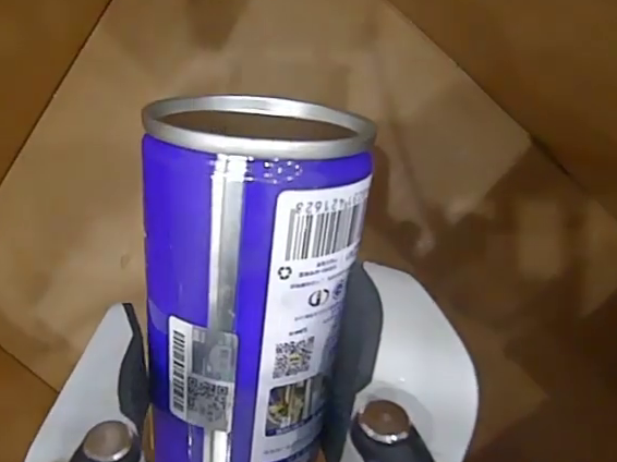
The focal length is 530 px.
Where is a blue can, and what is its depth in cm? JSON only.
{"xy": [255, 190], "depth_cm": 8.6}
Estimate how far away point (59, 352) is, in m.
0.256
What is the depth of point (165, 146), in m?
0.088
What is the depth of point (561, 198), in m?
0.207
